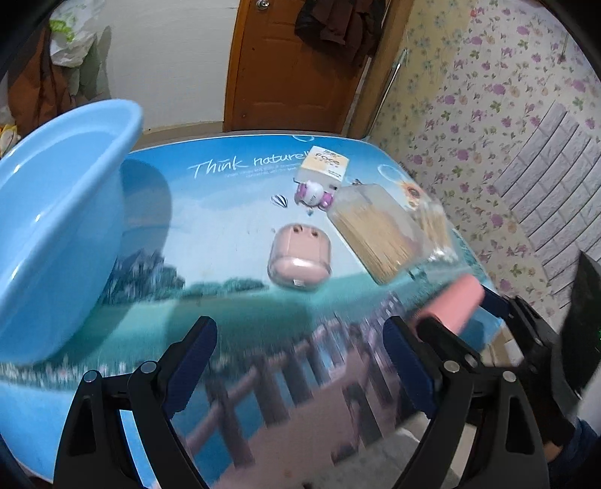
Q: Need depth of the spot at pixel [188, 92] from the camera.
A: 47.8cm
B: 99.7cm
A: B
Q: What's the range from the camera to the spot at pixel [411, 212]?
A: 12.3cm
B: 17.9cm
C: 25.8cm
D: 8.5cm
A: C
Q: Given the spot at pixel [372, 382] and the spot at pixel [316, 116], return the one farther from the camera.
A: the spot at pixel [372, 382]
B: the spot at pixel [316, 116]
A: B
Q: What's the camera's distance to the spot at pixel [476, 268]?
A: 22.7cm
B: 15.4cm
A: A
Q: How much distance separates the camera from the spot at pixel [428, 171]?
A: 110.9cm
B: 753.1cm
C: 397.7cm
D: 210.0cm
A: A
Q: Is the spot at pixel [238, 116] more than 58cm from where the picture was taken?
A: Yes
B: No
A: A
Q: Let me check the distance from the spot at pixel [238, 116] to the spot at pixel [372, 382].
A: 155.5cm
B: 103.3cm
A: A
